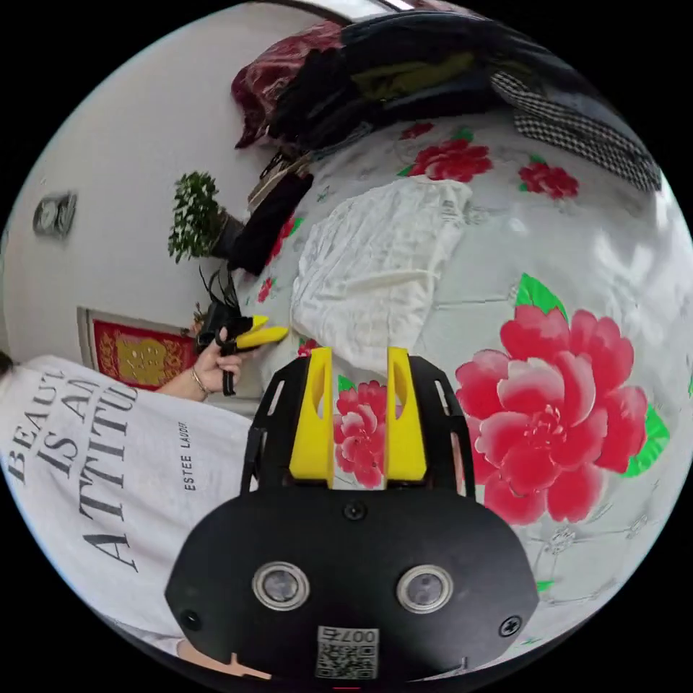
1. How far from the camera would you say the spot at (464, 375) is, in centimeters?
Around 16.9 centimeters
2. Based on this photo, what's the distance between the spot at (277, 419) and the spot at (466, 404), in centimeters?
Around 16.3 centimeters
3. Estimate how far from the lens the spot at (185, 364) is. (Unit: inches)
Around 63.0 inches
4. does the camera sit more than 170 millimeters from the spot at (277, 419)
No
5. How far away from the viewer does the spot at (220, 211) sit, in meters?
Around 0.657 meters
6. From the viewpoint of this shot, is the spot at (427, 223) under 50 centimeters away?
Yes
